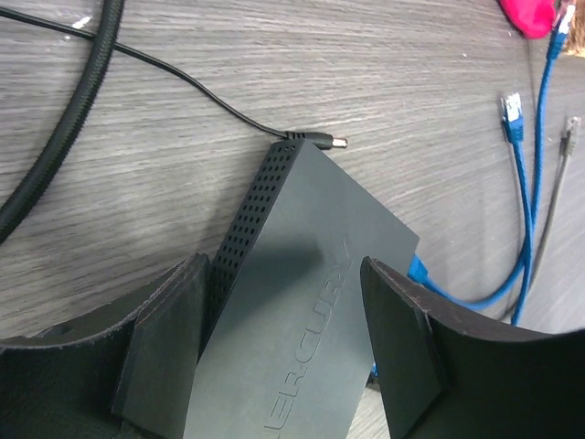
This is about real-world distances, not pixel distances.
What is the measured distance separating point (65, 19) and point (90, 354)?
4.44 inches

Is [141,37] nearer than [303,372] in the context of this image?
Yes

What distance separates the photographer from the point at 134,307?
0.09 m

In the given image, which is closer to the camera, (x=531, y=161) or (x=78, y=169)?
(x=78, y=169)

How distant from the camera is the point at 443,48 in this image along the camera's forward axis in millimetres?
249

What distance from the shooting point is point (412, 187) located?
240 mm

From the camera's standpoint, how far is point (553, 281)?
0.43 m

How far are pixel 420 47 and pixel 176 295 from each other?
22.1 centimetres

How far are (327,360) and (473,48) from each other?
0.26 m

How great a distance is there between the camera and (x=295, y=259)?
15.2 cm

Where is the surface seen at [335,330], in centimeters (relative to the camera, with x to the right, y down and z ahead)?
(2.0, 5.1, 16.9)

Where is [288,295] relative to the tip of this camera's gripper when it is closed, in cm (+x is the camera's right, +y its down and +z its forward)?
(0.1, 1.3, 0.2)

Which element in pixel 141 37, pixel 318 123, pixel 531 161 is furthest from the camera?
pixel 531 161

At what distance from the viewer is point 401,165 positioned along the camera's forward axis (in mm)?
231

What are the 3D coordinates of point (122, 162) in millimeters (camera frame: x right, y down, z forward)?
(-63, -22, 131)

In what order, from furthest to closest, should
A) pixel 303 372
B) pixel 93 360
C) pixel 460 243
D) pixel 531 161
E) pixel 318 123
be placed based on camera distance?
pixel 531 161 > pixel 460 243 > pixel 318 123 > pixel 303 372 > pixel 93 360

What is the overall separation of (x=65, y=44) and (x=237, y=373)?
132 millimetres

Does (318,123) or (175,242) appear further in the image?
(318,123)

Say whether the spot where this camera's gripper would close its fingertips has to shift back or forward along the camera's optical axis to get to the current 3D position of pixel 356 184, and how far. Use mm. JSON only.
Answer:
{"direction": "forward", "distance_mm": 20}

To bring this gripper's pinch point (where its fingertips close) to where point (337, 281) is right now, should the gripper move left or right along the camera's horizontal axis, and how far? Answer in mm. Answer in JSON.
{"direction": "right", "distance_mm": 24}

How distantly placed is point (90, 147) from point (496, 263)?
0.34 metres

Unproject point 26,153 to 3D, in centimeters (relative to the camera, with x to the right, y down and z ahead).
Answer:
(-8.5, -2.2, 11.3)

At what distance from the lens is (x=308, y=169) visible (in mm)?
152

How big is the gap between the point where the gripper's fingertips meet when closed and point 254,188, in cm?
3.7

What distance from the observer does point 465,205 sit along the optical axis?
0.937 feet

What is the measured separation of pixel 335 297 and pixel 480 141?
0.681ft

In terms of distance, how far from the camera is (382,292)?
115 millimetres
